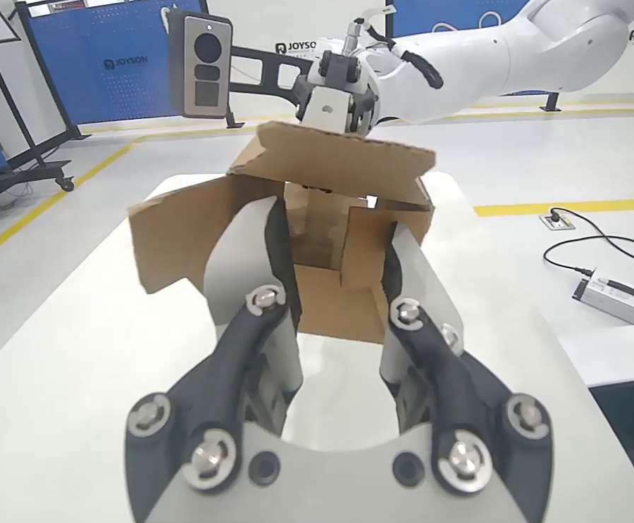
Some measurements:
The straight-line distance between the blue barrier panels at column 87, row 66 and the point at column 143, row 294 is 344 cm.
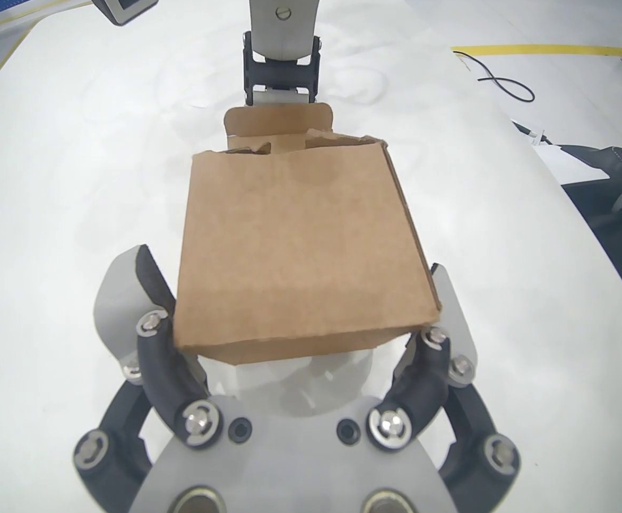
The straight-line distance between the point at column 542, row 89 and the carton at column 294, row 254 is 182 cm.
